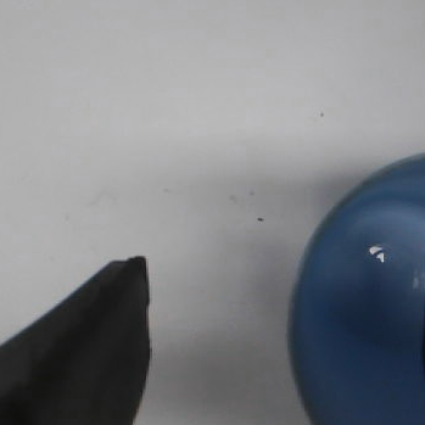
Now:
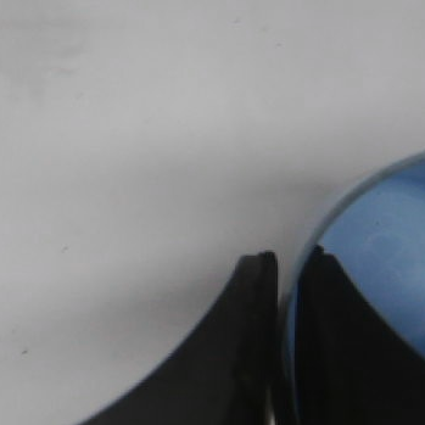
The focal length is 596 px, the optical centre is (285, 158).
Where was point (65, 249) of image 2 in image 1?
[323, 110]
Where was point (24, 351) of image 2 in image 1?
[259, 217]
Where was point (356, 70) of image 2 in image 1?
out of view
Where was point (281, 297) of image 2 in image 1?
moved
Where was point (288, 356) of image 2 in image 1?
moved
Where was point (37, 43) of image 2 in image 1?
out of view
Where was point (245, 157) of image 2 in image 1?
out of view
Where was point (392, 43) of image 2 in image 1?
out of view
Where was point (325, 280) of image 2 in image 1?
on the gripper
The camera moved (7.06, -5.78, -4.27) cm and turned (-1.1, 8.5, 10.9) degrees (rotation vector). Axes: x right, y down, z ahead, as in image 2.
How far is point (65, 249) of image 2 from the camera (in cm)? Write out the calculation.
Same point in image 1: (323, 110)
Lens distortion: small
Corrected for the turn = (323, 110) rotated by (1.1, -8.5, -10.9) degrees = (224, 100)
Disparity in x = 224 − 65 = 159 px
Pixels from centre = 224 − 285 = -61 px
Depth = (focal length × move right − pixels from centre × move ahead) ÷ disparity = (596 × 7.06 − (-61) × (-4.27)) ÷ 159 = (4207.76 − 260.47) ÷ 159 = 3947.29 ÷ 159 = 24.8 cm
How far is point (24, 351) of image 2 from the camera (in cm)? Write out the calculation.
Same point in image 1: (259, 217)
Lens distortion: small
Corrected for the turn = (259, 217) rotated by (1.1, -8.5, -10.9) degrees = (181, 219)
Disparity in x = 181 − 24 = 157 px
Pixels from centre = 181 − 285 = -104 px
Depth = (focal length × move right − pixels from centre × move ahead) ÷ disparity = (596 × 7.06 − (-104) × (-4.27)) ÷ 157 = (4207.76 − 444.08) ÷ 157 = 3763.68 ÷ 157 = 24.0 cm
